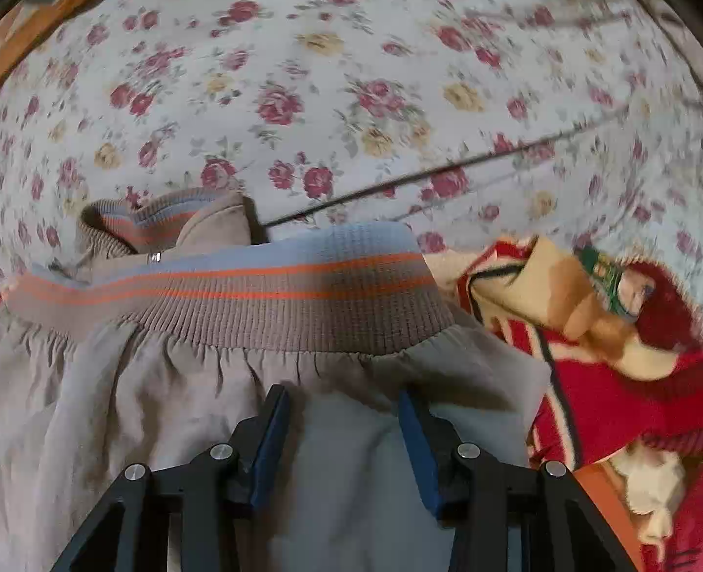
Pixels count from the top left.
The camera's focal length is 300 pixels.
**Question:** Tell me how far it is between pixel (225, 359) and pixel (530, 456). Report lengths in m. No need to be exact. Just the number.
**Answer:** 0.15

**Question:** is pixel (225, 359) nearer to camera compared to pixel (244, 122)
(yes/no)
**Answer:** yes

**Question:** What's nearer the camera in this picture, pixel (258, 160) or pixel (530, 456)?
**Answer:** pixel (530, 456)

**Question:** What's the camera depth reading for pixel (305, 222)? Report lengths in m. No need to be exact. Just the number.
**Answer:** 0.19

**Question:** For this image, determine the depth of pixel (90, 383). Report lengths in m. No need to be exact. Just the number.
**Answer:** 0.09

